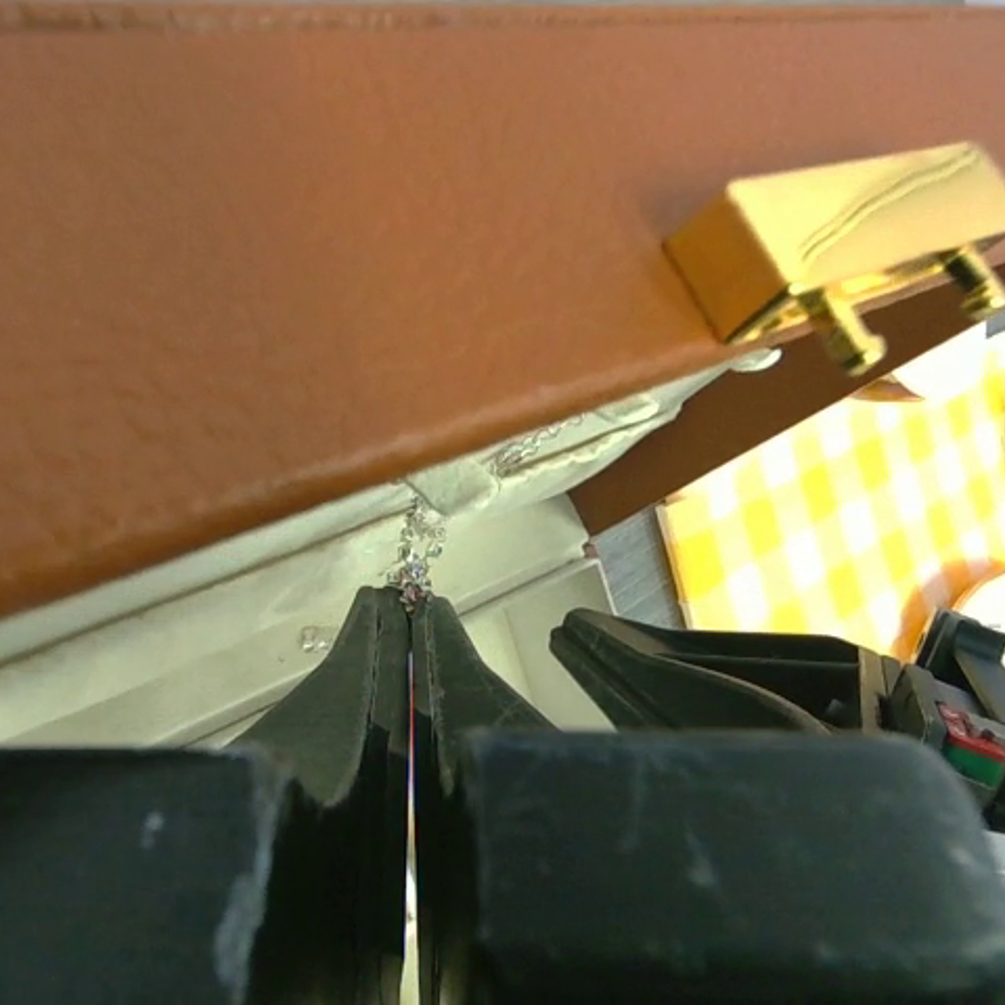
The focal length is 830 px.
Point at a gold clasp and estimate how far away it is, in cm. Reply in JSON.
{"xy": [792, 250], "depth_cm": 5.3}
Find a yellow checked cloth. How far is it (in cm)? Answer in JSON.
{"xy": [853, 524], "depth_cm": 42.7}
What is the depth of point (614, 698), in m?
0.224
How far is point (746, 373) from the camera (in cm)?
20.0
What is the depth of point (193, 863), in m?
0.031
